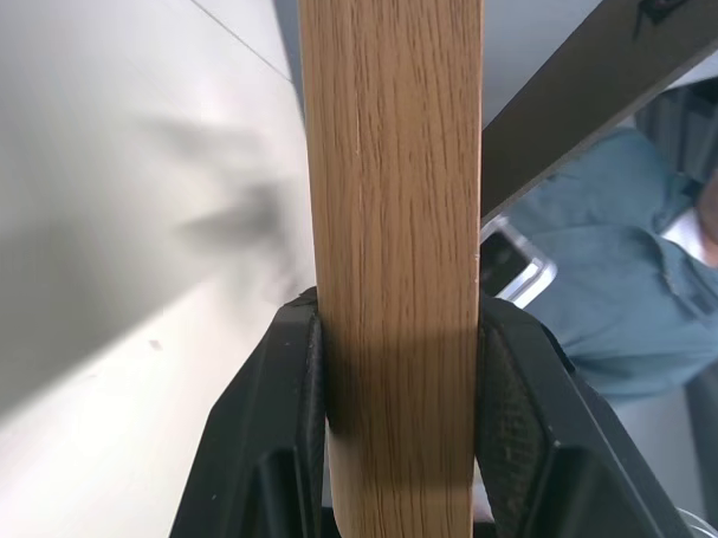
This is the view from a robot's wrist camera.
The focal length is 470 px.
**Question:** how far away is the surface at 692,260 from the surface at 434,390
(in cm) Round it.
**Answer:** From the surface at 434,390 to the surface at 692,260 it is 94 centimeters.

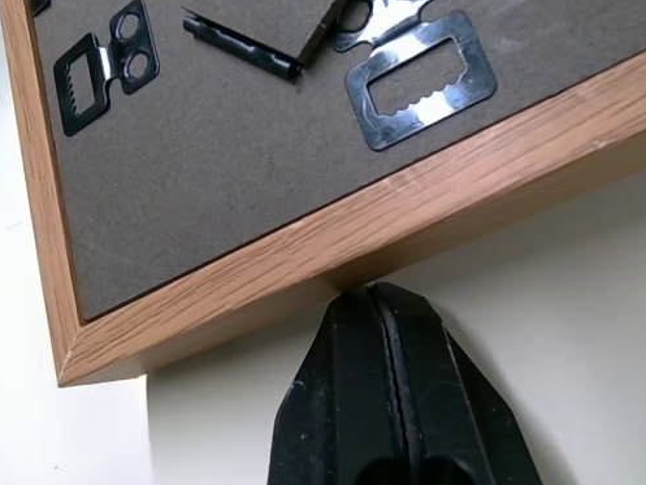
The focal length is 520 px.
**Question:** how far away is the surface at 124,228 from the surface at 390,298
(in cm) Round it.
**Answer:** From the surface at 390,298 to the surface at 124,228 it is 6 centimeters.

